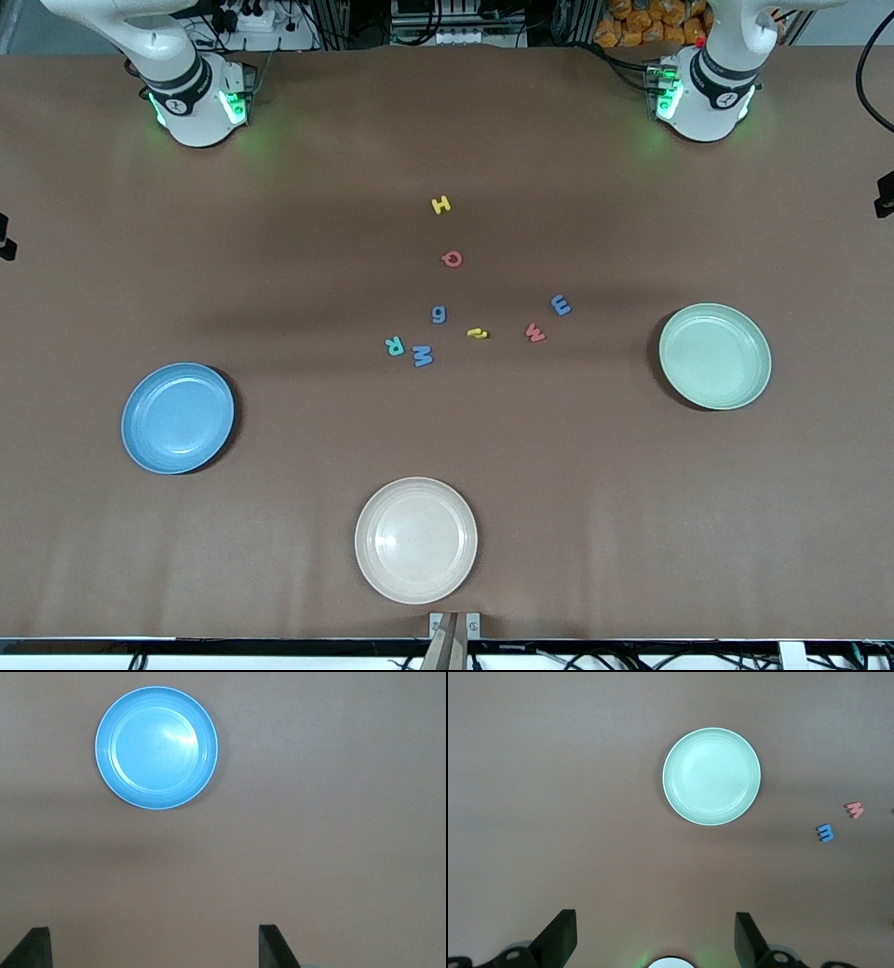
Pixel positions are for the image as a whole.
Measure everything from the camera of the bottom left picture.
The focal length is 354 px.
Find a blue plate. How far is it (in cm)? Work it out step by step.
Position in the image: (157, 746)
Edge pixels: (95, 748), (218, 748)
Span in pixels = 218 - 95 = 123 px
Actual span ≈ 19.8 cm
Distance = focal length * actual span / span in pixels = 354 * 19.8 / 123 = 57.0 cm
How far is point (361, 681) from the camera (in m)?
0.568
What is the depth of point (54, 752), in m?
0.596
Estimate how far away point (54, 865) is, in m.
0.624
